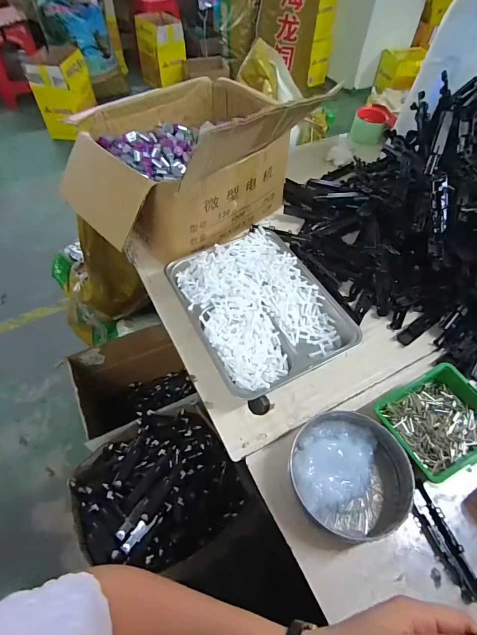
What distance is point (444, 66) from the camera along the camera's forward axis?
2.073 ft

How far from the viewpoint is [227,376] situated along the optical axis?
0.485 metres

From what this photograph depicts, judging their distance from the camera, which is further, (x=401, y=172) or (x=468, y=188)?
(x=401, y=172)

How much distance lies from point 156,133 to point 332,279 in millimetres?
454

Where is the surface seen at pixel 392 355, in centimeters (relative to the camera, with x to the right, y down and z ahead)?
(24.2, 5.9, 55.1)

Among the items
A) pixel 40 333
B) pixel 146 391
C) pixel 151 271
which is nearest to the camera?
pixel 151 271

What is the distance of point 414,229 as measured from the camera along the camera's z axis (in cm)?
58.4

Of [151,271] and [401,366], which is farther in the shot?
[151,271]

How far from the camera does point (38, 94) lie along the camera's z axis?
6.574 ft

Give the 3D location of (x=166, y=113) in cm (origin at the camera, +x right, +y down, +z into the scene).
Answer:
(-14.5, -41.2, 70.7)

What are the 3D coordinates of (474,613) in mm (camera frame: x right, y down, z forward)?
(244, 307, 364)

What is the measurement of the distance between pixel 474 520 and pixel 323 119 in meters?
0.917

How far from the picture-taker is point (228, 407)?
1.618ft

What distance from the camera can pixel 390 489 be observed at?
1.415 ft

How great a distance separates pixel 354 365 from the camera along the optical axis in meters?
0.533

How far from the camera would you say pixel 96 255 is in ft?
2.338

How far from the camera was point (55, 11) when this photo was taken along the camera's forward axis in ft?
6.880

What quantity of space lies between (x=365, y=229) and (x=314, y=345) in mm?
254

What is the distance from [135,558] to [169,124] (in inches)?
33.19

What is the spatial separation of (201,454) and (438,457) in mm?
468

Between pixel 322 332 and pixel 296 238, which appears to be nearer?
pixel 322 332

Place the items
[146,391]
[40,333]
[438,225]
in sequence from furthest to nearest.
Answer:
[40,333] > [146,391] > [438,225]

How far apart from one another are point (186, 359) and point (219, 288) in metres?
0.122
